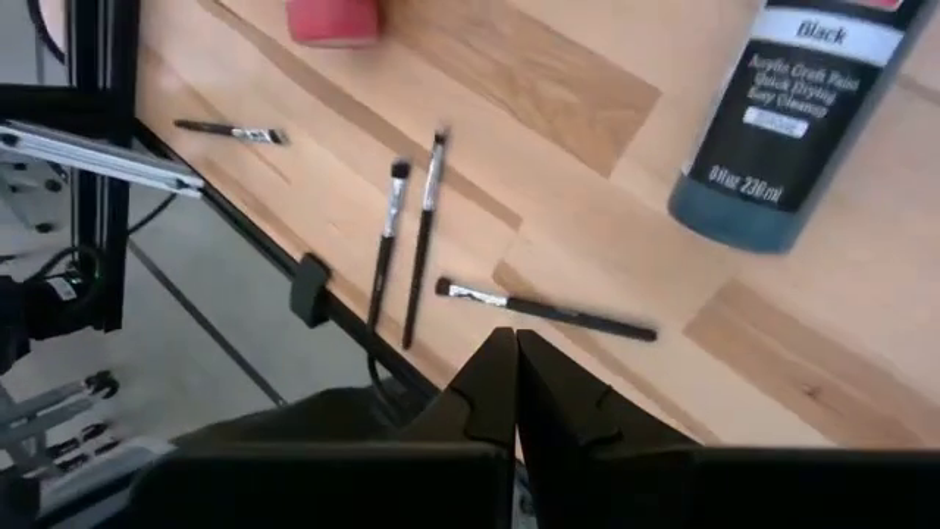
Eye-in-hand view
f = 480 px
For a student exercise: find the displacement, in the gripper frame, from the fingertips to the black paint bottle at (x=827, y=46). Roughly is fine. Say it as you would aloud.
right four inches, up three inches and forward three inches
